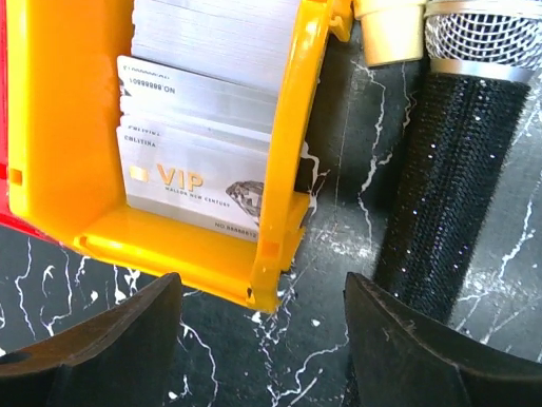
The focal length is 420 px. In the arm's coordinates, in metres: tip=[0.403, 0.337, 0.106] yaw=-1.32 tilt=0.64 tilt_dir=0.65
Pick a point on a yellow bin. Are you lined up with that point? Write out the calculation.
Yellow bin: pixel (70, 18)
Spot straight below the gripper: (270, 272)
Gap right in the image: about -0.090 m
Gap up in the image: about 0.096 m
Image right, in the arm's axes = (cos(yaw), sin(yaw)) = (cos(-1.32), sin(-1.32)) = (0.248, -0.969)
Image up, in the arm's axes = (-sin(yaw), cos(yaw)) = (0.969, 0.248)
Move = gap right * image right + gap up * image up = -0.090 * (0.248, -0.969) + 0.096 * (0.969, 0.248) = (0.071, 0.111) m
Target = tip + move = (0.403, 0.337) + (0.071, 0.111) = (0.474, 0.448) m
Length of the move = sqrt(0.071^2 + 0.111^2) = 0.132 m
Lined up (within 0.02 m)? 0.132 >= 0.02, so no
